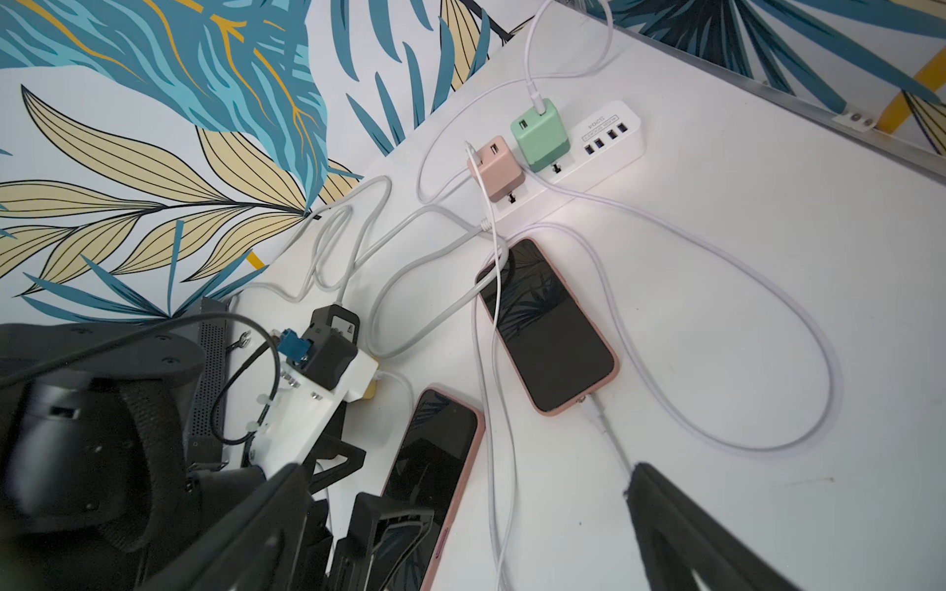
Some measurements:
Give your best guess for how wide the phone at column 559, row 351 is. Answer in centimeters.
7.1 cm

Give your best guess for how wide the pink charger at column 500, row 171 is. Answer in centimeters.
3.3 cm

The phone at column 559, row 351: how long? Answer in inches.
5.2 in

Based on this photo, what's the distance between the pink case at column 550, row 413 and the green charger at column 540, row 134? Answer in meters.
0.223 m

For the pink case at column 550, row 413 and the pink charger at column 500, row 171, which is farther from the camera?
the pink charger

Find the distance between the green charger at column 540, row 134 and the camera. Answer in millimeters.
297 mm

